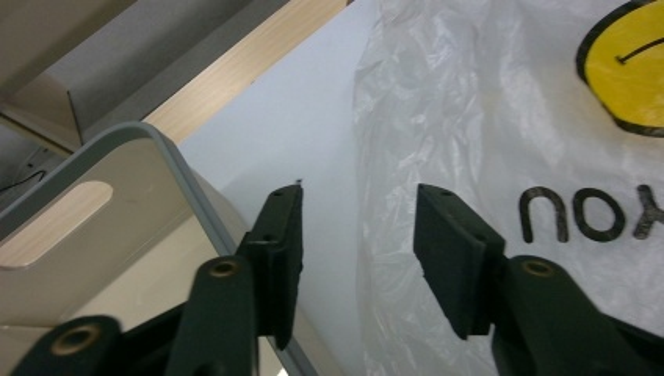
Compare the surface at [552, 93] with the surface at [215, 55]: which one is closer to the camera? the surface at [552, 93]
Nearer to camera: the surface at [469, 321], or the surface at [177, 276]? the surface at [469, 321]
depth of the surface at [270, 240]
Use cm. 7.6 cm
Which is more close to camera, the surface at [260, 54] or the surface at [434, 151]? the surface at [434, 151]
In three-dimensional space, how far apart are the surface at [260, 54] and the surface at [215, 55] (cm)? 134.6 cm
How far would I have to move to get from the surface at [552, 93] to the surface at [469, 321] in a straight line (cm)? 20.1 cm
